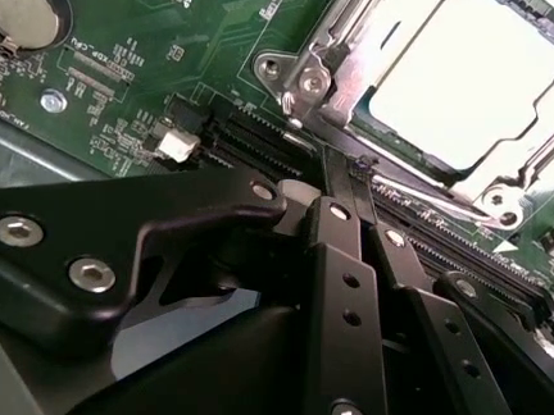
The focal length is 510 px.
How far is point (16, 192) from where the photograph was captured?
0.079 meters

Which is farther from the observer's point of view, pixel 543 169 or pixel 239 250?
pixel 543 169

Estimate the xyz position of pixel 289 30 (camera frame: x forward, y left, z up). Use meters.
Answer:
(0.143, -0.004, 0.050)

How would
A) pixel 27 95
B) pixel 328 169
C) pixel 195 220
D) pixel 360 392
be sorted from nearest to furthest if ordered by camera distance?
pixel 360 392 → pixel 195 220 → pixel 328 169 → pixel 27 95

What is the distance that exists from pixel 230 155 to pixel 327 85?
38 millimetres

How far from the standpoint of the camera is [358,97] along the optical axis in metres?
0.144

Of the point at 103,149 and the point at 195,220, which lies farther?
the point at 103,149

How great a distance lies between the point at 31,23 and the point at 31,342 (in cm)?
10.8

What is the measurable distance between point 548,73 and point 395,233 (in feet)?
0.204

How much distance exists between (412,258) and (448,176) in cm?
5.1

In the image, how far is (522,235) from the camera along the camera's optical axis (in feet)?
0.565

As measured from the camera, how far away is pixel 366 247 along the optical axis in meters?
0.121

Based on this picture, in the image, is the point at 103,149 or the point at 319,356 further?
the point at 103,149

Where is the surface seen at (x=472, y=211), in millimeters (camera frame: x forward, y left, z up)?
(167, -66, -2)

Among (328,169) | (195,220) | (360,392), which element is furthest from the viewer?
(328,169)

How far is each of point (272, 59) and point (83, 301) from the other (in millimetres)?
100

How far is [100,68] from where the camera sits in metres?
0.155

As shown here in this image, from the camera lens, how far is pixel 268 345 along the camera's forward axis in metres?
0.081

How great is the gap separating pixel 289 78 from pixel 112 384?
104 mm

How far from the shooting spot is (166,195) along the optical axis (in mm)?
95

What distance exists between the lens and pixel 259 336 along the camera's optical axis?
8.2 cm

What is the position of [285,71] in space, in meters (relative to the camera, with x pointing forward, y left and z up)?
(0.149, -0.003, 0.040)

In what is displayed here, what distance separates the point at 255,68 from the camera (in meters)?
0.149
